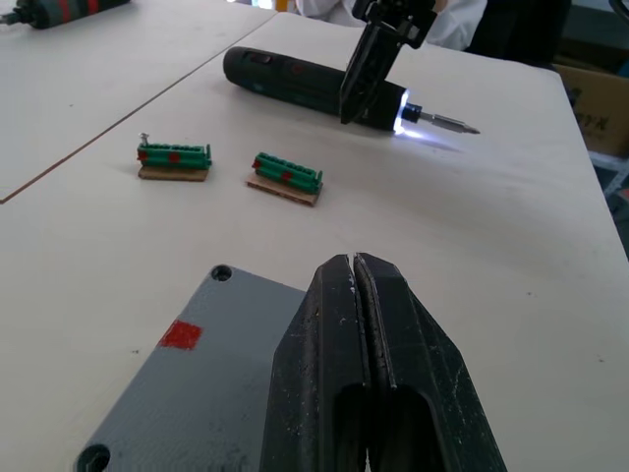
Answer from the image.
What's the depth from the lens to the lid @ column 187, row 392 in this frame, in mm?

114 millimeters from the camera.

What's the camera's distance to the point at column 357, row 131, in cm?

The point at column 357, row 131 sits about 34.7 centimeters away.

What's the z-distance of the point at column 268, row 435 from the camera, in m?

It's about 0.056 meters away.

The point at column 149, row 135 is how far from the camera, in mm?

Maybe 303 millimeters.

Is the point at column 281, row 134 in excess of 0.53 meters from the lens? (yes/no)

No.

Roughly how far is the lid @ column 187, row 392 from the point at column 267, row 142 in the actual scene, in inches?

It's about 9.3 inches.

